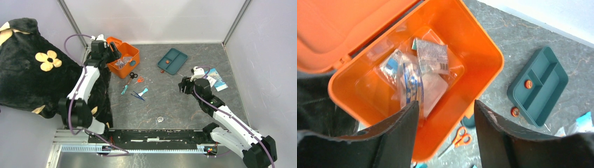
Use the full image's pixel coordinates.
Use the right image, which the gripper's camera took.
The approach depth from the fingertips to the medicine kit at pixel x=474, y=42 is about 15.1 centimeters.
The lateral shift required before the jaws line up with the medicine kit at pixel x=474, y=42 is 5.0 centimeters to the right.
